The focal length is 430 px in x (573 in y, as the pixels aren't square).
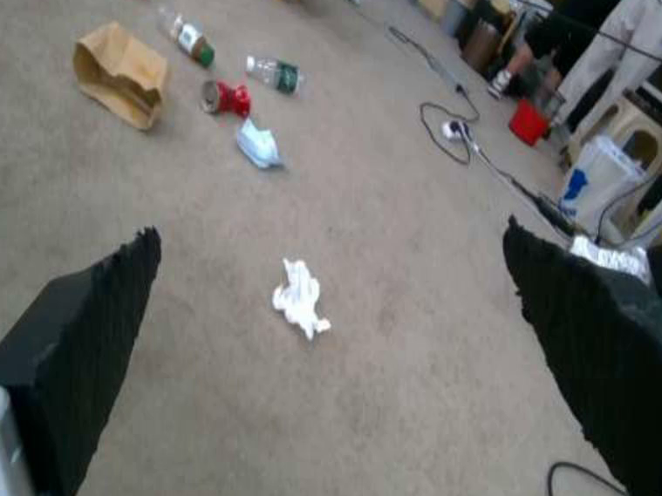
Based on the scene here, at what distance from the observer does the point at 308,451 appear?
578 millimetres

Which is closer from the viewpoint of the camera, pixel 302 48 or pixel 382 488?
pixel 382 488

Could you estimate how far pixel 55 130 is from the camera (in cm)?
67.7

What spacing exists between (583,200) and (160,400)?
6.783 feet

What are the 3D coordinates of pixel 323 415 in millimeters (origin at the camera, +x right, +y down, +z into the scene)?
(-13, 185, 627)

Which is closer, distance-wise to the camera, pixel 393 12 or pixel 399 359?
pixel 399 359

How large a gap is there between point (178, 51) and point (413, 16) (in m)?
2.830

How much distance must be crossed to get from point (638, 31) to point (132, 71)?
3.009 metres

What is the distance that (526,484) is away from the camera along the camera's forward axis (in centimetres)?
77.3

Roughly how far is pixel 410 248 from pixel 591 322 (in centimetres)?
99.1

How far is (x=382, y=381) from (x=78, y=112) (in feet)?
2.132

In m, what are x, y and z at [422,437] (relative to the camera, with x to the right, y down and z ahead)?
(0.149, 0.233, 0.709)

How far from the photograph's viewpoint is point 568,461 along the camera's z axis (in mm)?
880

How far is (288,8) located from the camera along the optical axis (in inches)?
71.43

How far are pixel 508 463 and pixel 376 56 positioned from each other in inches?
64.89

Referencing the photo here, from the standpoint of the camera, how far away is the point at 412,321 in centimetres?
88.8

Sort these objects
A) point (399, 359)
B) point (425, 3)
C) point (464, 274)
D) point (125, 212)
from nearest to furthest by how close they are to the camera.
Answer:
1. point (125, 212)
2. point (399, 359)
3. point (464, 274)
4. point (425, 3)

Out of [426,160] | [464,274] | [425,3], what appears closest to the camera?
[464,274]

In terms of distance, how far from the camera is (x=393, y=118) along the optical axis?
1640 millimetres

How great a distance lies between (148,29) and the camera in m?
1.055

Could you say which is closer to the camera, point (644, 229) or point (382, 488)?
point (382, 488)

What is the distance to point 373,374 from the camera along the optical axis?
737mm

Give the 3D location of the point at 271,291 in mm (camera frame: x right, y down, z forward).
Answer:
(-103, 56, 724)
